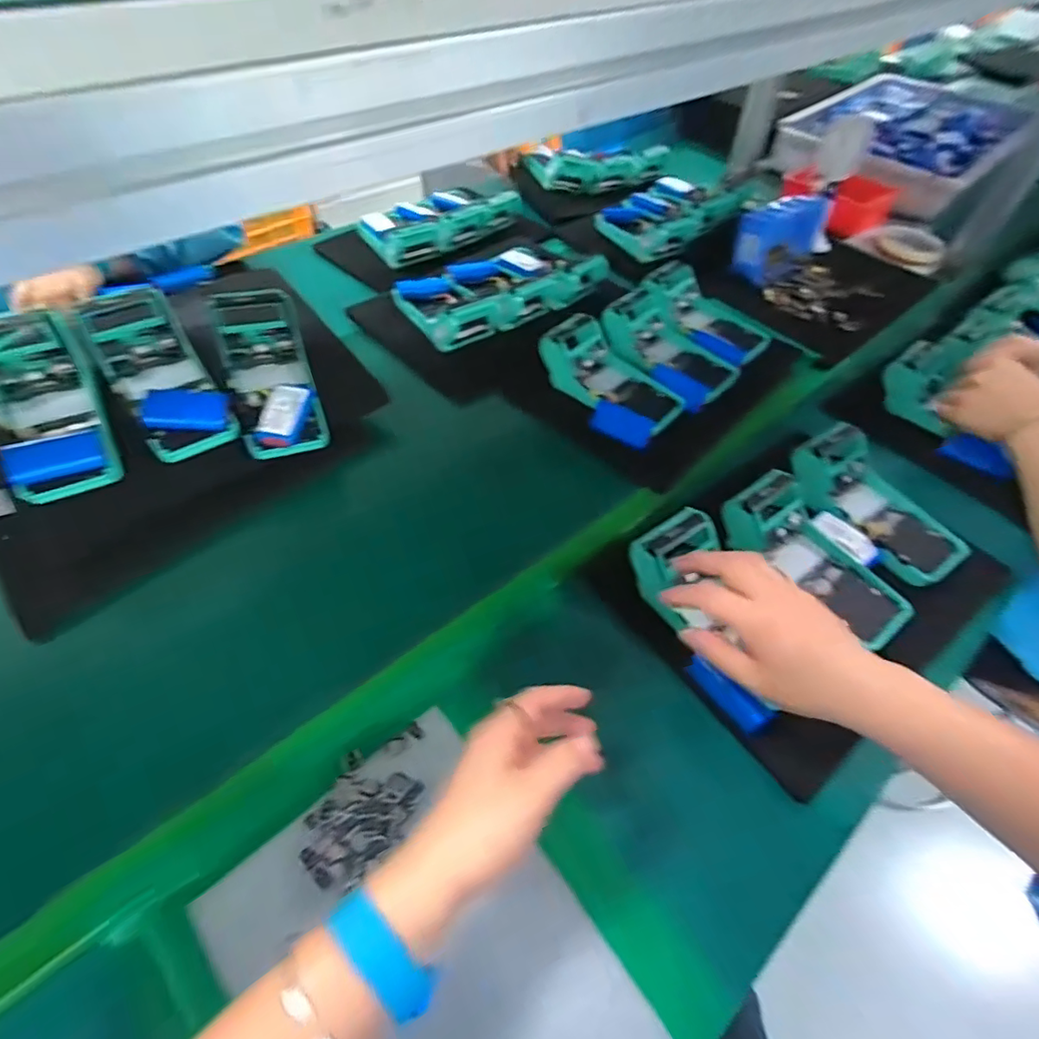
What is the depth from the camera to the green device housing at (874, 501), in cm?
53.3
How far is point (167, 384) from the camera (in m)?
0.499
